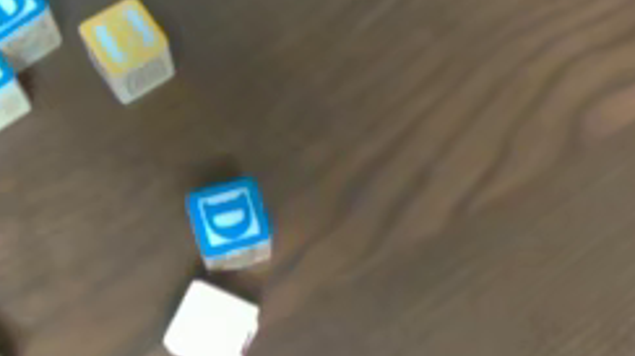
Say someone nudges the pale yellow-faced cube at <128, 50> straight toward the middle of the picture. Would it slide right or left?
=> right
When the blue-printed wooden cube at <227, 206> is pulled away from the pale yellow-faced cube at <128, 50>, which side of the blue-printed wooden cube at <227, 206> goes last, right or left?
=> left
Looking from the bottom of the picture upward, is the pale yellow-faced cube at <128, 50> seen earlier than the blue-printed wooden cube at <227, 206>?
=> no
